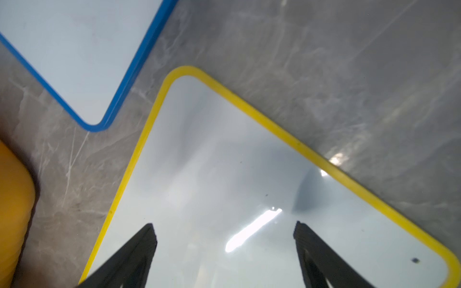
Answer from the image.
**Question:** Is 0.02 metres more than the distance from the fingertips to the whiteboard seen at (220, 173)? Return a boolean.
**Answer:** false

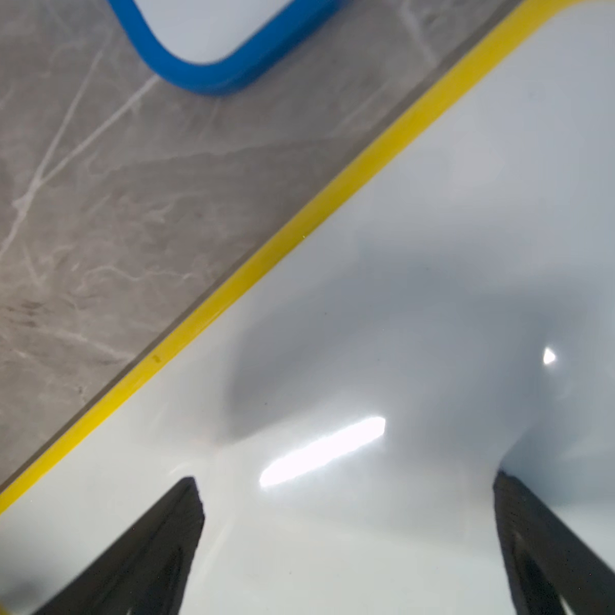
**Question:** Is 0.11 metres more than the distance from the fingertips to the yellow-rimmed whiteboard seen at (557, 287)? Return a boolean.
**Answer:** true

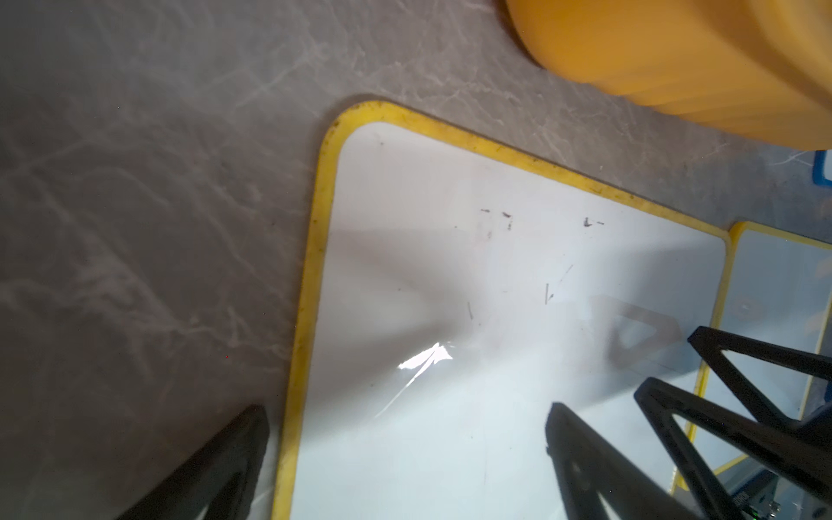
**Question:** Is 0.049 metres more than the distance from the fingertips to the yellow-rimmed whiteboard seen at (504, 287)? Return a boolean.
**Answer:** false

